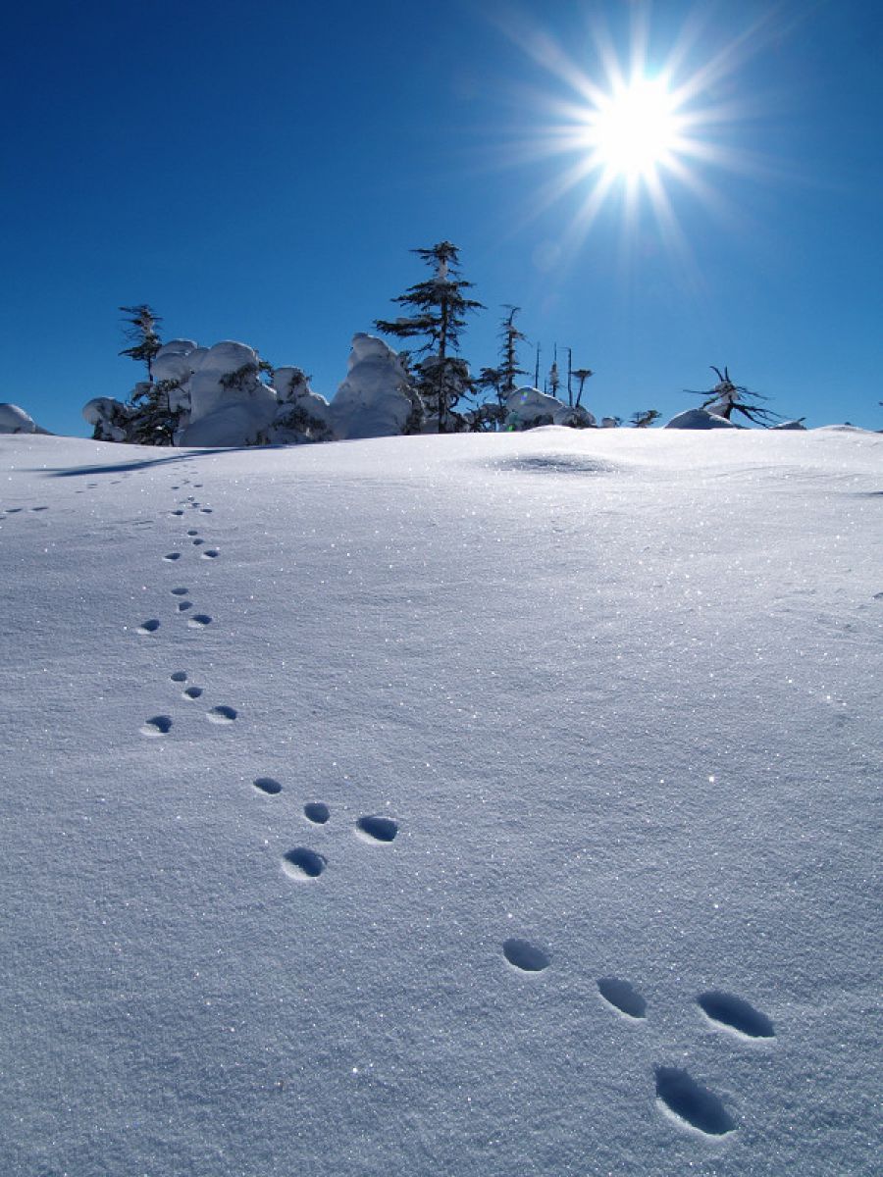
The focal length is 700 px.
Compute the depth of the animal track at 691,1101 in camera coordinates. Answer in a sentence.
Seen from the camera, the animal track at 691,1101 lies at a depth of 0.796 m.
